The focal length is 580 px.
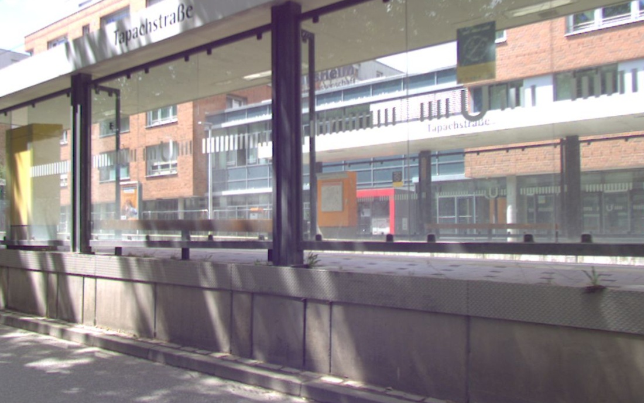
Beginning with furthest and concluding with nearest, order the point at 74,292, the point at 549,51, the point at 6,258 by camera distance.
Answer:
the point at 6,258 > the point at 74,292 > the point at 549,51

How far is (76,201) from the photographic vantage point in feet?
24.6

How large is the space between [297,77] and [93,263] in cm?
362

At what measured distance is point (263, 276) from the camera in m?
5.40

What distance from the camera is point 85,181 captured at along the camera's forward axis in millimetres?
7427

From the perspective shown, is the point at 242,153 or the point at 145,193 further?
the point at 145,193

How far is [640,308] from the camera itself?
3.66 meters

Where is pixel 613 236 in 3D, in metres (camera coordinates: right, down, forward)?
(1.83, 0.22, 3.91)

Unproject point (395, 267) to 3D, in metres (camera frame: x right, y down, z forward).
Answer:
(0.66, 0.59, 5.46)

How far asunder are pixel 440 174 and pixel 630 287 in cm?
149

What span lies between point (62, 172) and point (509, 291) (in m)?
6.25

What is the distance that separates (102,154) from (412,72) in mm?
4391

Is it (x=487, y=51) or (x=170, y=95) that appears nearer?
(x=487, y=51)

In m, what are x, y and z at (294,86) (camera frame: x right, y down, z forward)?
(-0.27, -1.02, 5.37)

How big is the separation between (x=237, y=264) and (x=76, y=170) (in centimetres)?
297

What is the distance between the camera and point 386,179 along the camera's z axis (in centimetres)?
489

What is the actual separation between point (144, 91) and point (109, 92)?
72cm

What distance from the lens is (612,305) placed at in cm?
372

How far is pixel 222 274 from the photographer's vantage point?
5.70 m

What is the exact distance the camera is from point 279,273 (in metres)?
5.29

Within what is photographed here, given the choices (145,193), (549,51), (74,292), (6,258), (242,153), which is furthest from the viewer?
(6,258)

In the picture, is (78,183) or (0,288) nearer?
(78,183)

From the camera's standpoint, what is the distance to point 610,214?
3.97 metres
